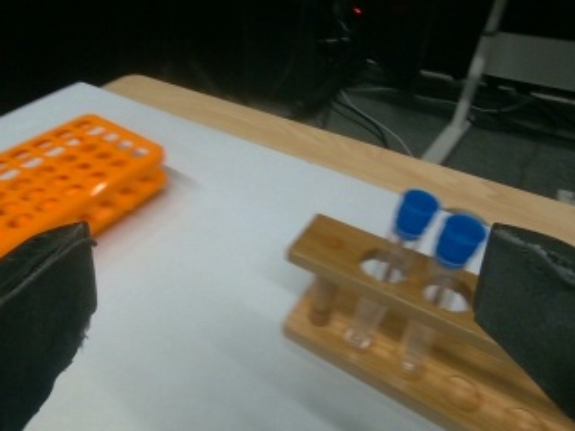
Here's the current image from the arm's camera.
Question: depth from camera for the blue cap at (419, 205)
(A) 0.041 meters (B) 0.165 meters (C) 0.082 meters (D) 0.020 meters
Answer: B

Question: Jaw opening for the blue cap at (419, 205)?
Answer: 0.014 meters.

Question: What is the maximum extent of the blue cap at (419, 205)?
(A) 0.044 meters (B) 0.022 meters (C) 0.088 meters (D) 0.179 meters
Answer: B

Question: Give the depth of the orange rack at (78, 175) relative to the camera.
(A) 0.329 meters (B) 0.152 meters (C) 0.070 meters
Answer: A

